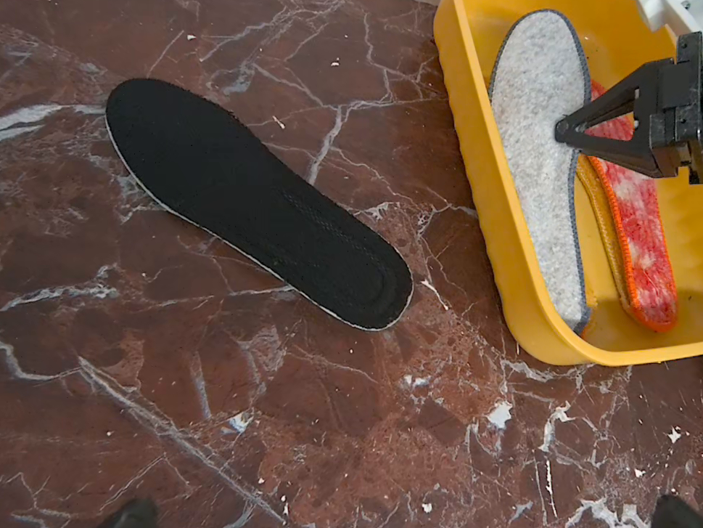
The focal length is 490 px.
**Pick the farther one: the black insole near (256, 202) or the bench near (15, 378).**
The black insole

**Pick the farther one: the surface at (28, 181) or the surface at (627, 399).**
The surface at (627, 399)

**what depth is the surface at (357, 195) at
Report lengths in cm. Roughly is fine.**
37 centimeters

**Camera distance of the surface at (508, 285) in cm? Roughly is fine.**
34 centimeters

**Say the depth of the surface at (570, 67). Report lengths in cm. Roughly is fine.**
37 centimeters

